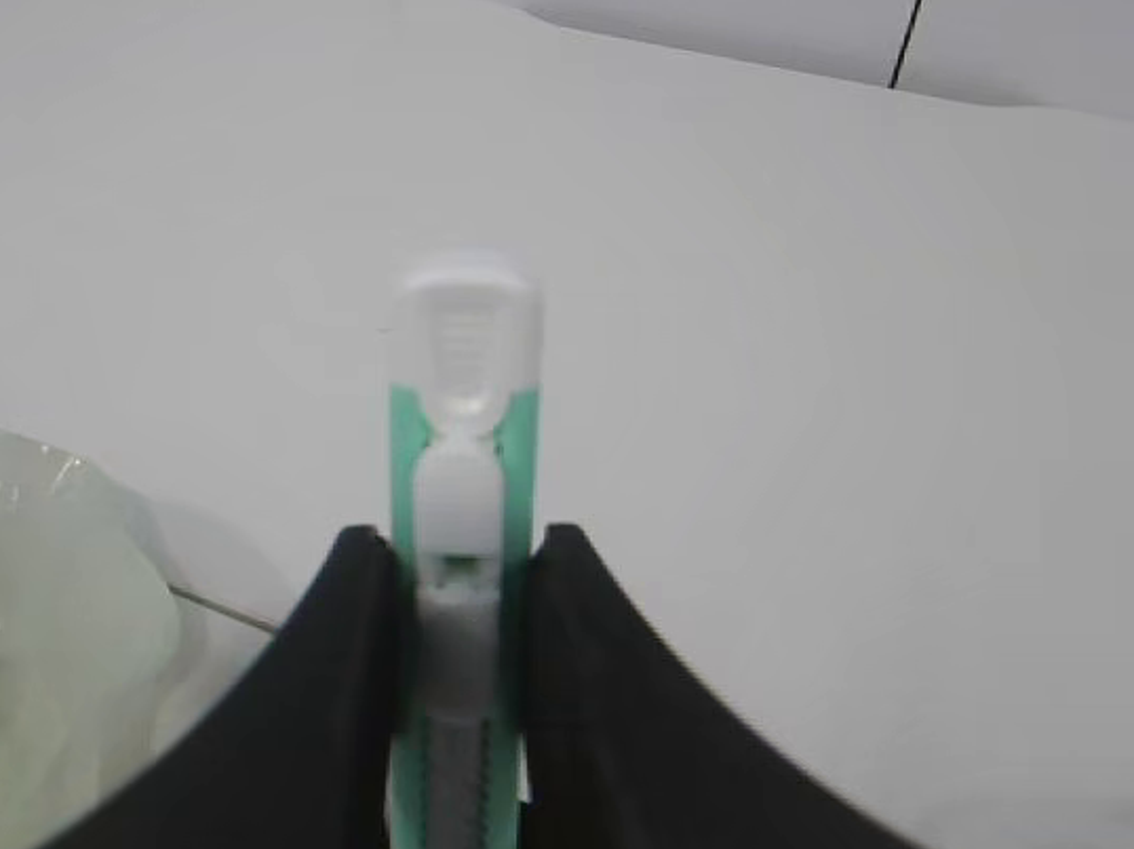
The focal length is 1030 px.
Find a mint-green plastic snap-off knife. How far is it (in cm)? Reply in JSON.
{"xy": [466, 336], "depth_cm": 10.6}
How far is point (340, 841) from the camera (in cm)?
6.8
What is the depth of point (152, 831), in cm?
6.4
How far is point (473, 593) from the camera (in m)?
0.11
